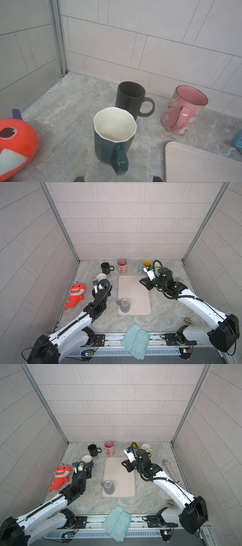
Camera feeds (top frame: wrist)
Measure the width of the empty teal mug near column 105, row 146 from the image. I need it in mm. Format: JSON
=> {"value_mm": 70}
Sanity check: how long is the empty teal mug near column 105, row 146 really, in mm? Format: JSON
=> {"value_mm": 114}
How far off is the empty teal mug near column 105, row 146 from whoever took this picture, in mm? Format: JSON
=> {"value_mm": 235}
